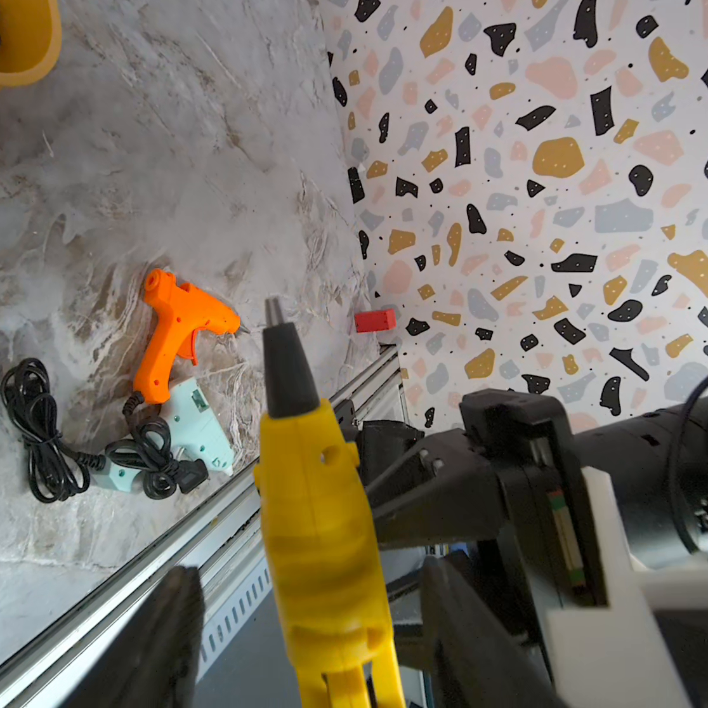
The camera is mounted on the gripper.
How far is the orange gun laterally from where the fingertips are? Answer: 4 in left
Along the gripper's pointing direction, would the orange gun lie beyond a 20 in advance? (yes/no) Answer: No
